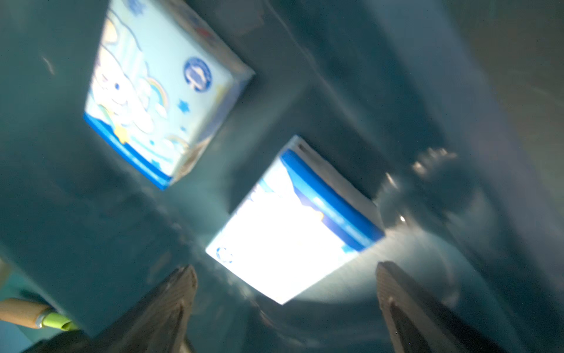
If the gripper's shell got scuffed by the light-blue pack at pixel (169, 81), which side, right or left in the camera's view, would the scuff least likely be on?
right
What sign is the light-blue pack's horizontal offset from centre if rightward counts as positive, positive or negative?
negative
